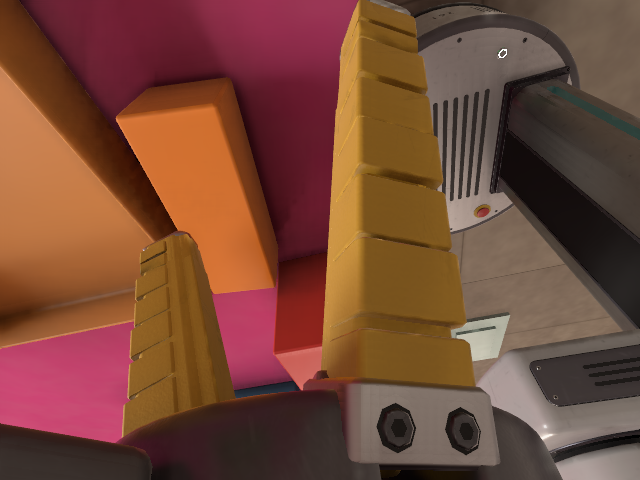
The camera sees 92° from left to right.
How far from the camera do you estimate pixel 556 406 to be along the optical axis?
28.0cm

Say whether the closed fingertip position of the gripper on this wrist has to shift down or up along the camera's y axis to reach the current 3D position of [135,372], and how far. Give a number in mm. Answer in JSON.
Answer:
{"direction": "down", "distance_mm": 53}

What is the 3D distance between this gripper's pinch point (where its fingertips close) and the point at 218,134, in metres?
0.063

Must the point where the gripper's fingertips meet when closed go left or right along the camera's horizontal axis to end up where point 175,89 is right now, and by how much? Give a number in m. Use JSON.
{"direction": "left", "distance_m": 0.076}

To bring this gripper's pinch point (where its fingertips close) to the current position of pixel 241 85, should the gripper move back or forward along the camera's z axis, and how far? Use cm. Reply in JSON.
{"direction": "forward", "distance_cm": 4.1}

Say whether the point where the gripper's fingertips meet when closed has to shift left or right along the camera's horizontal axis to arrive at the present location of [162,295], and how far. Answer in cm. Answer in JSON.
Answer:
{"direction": "left", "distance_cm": 5.4}

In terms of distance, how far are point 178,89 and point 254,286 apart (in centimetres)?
13.9

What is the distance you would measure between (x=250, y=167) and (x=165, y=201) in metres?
0.055

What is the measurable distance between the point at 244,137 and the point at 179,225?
0.068m

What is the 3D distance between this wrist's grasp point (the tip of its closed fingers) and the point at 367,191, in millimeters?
90

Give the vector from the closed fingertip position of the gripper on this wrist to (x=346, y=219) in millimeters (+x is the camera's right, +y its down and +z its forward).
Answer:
(8, 10, -86)

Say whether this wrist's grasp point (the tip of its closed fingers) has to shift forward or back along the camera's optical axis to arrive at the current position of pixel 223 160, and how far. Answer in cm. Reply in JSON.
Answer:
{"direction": "forward", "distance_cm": 2.5}

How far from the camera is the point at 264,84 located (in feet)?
0.598

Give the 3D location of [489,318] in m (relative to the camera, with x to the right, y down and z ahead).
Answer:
(0.942, 0.436, 1.720)

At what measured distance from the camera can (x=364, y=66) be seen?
0.217 feet

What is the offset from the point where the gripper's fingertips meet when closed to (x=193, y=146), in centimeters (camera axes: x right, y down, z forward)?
(-6.2, -3.4, 1.8)

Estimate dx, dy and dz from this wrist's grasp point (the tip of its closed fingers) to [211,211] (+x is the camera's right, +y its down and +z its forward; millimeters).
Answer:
(-63, -3, 47)

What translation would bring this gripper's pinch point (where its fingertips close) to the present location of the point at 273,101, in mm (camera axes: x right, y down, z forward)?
(-25, -71, 48)

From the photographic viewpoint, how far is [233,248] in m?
0.209

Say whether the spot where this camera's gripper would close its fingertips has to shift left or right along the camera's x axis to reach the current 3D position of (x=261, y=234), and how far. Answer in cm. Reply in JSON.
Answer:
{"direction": "left", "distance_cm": 3.6}
